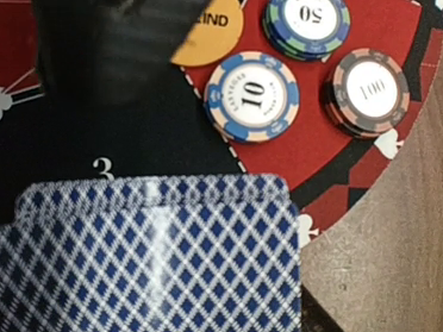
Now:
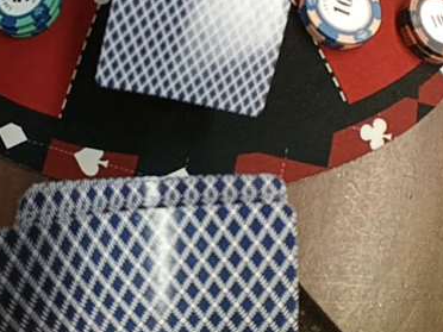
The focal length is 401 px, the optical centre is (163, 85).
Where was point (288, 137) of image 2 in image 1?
hidden
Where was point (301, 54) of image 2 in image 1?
[210, 155]
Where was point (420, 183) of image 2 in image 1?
[356, 272]
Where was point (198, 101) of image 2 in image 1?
hidden
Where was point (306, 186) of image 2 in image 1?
hidden
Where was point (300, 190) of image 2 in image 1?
hidden
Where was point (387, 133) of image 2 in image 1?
[313, 229]
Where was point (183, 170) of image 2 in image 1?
hidden
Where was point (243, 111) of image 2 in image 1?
hidden
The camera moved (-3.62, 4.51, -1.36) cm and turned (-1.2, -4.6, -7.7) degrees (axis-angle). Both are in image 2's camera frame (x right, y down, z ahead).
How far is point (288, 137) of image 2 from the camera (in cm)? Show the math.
In image 1: hidden, so can't triangulate
Depth by eye ≈ 17.2 cm
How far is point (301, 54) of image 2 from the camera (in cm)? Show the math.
In image 1: (210, 155)
Lens distortion: too large to triangulate
Depth by eye ≈ 18.3 cm
